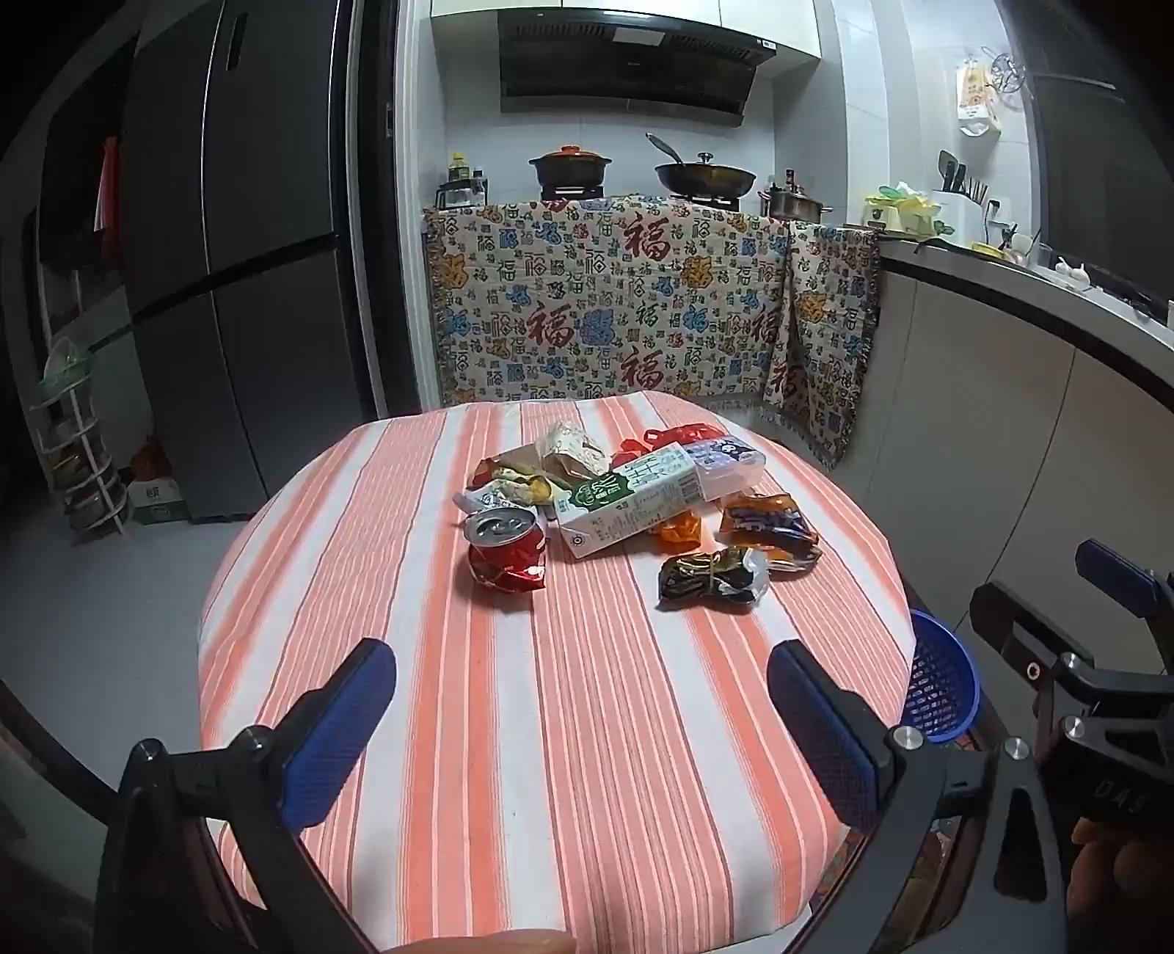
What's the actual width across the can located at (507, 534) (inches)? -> 2.3
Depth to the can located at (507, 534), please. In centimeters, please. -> 31.8
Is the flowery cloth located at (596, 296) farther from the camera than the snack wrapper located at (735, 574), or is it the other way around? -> flowery cloth
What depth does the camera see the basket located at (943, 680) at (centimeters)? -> 50.8
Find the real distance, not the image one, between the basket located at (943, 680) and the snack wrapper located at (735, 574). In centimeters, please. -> 56.8
